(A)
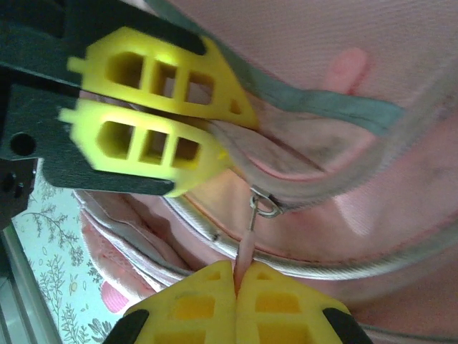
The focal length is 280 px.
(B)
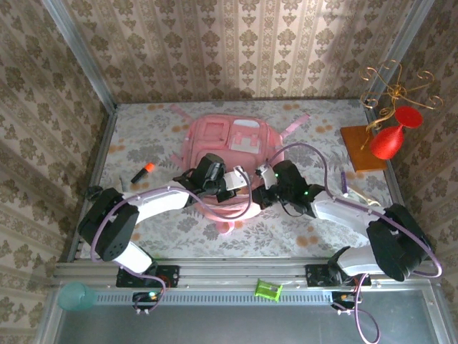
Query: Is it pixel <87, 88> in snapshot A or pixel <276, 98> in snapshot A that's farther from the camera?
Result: pixel <276, 98> in snapshot A
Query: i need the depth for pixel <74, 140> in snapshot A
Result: 3.1 inches
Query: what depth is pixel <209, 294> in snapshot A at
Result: 2.8 inches
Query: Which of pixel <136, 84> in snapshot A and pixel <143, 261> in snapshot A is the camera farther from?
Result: pixel <143, 261> in snapshot A
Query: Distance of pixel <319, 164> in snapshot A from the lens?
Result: 3.8 inches
